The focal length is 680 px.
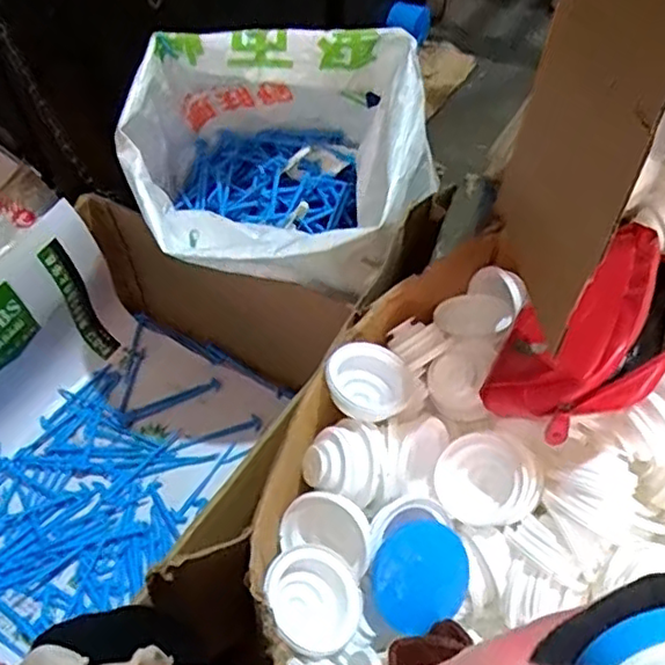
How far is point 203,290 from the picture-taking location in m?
1.110

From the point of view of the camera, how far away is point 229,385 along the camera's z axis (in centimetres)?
100.3

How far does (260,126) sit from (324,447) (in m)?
0.647

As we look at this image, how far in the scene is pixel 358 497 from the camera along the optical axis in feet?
1.763

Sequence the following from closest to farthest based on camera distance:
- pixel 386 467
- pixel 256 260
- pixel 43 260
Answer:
1. pixel 386 467
2. pixel 256 260
3. pixel 43 260

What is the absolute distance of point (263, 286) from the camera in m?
1.146

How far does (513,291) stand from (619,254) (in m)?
0.099

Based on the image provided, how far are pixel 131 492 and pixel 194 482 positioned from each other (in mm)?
83

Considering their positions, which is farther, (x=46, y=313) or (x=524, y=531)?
(x=46, y=313)

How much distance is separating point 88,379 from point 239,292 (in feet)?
0.906

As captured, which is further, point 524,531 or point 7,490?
point 7,490

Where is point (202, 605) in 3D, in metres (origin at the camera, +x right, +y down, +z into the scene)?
(-0.089, 0.186, 0.462)

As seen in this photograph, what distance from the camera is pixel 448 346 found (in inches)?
23.77

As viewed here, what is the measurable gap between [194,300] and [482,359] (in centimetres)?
63.3

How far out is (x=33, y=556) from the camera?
0.853 metres

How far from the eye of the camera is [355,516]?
51.8 centimetres

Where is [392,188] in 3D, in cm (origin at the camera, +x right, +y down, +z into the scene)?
(6.6, -15.9, 74.7)

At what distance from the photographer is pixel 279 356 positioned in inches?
47.37

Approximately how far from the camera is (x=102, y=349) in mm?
1046

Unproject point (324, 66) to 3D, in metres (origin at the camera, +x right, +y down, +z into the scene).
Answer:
(-0.010, -0.340, 0.865)

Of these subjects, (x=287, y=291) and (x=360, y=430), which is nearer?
(x=360, y=430)

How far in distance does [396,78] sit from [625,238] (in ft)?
1.205

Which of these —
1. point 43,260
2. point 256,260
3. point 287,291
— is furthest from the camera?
point 287,291
